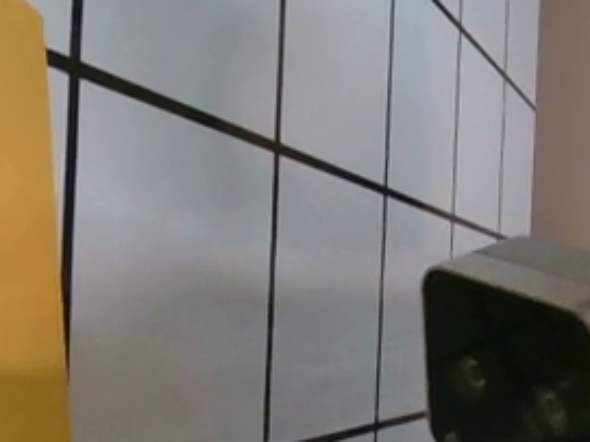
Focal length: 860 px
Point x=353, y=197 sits 34.4 cm from the camera.
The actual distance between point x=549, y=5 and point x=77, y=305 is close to 59.7 cm.
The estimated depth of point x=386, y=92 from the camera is 37.7 cm.
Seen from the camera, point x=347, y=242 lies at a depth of 33.7 cm.
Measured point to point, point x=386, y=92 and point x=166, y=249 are 17.6 cm apart.
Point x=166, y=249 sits 22.8 cm from the camera.
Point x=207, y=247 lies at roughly 24.6 cm from the camera.
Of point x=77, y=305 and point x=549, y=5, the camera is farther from point x=549, y=5.
